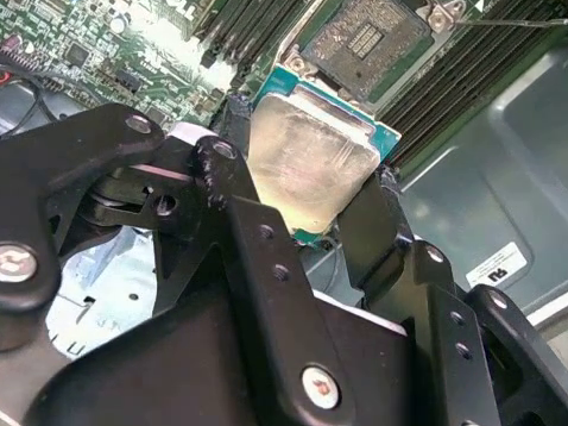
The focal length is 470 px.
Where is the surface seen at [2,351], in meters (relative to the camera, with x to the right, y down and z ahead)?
(-0.036, 0.018, 0.059)

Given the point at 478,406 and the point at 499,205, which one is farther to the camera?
the point at 499,205

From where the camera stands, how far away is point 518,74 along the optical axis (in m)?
0.287

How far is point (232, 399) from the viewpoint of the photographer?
0.064 metres

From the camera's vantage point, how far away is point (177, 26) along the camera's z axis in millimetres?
267

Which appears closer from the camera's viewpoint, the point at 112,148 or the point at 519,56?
the point at 112,148

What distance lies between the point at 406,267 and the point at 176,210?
0.057 m

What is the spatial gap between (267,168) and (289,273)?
70mm

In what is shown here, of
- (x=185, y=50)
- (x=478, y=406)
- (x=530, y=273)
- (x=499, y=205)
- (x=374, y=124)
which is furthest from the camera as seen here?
(x=185, y=50)

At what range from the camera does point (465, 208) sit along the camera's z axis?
0.900 feet

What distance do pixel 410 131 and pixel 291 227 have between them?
0.176 meters

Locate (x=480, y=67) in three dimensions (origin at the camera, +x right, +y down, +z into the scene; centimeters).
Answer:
(11.9, -8.8, 28.1)

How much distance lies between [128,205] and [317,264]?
28.0cm

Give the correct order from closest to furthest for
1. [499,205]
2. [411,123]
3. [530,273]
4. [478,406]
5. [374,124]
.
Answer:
[478,406] < [374,124] < [530,273] < [499,205] < [411,123]

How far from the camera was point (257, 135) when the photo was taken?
0.139 meters

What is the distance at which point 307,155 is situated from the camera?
0.143 metres

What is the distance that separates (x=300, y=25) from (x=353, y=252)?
17.2 cm

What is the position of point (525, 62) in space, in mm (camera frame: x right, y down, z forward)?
(147, -91, 282)

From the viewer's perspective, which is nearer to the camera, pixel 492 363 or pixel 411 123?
pixel 492 363

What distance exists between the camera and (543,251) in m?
0.219

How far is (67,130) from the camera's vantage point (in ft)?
0.290

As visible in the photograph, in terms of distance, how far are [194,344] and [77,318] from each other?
0.868ft

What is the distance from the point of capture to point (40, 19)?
0.263m
